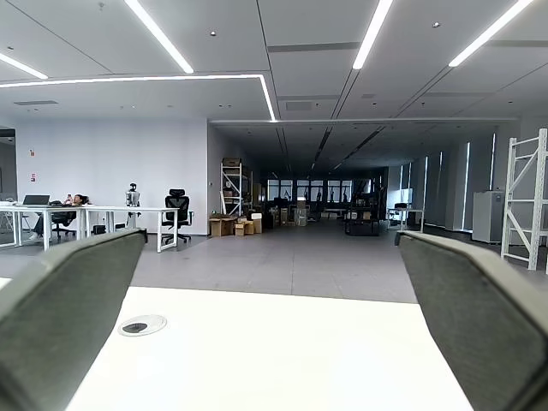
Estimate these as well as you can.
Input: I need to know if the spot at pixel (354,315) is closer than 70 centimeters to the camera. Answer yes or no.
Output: Yes
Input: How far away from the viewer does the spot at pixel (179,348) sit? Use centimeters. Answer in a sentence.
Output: Seen from the camera, the spot at pixel (179,348) lies at a depth of 29.7 centimeters.
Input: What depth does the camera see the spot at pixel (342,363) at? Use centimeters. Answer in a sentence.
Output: The distance from the camera to the spot at pixel (342,363) is 27.5 centimeters.
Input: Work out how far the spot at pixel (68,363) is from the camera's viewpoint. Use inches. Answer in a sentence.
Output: The camera sees the spot at pixel (68,363) at a depth of 2.3 inches.
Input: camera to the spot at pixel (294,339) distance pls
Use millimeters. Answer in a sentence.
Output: The spot at pixel (294,339) lies at roughly 321 millimeters from the camera.
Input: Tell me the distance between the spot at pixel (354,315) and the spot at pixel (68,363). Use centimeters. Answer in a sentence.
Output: The estimated distance from the spot at pixel (68,363) to the spot at pixel (354,315) is 38.5 centimeters.
